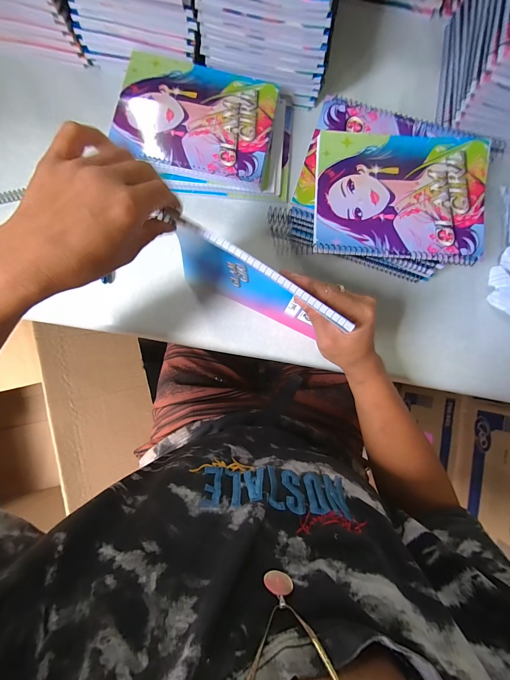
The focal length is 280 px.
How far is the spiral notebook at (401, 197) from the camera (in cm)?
33.1
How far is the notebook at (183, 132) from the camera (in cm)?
36.5
